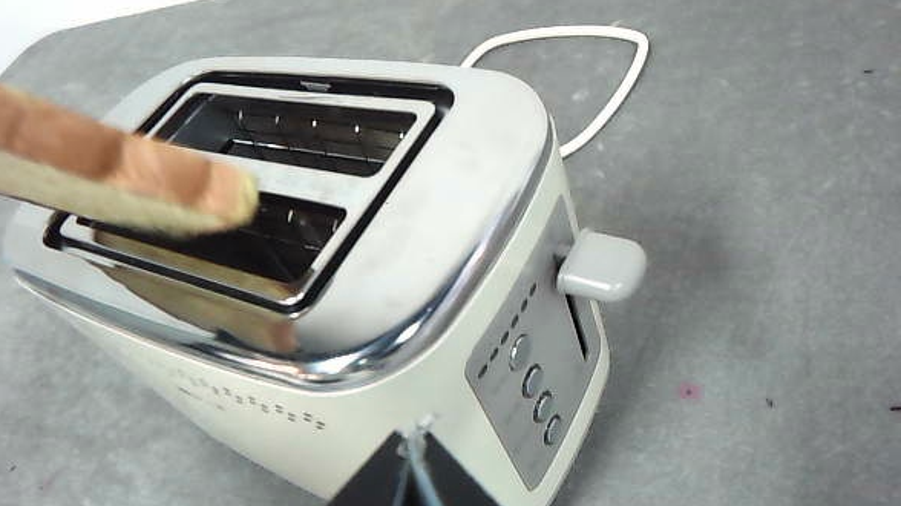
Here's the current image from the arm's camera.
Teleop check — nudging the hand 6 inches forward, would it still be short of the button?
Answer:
No
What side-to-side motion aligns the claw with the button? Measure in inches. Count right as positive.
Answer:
+1.5
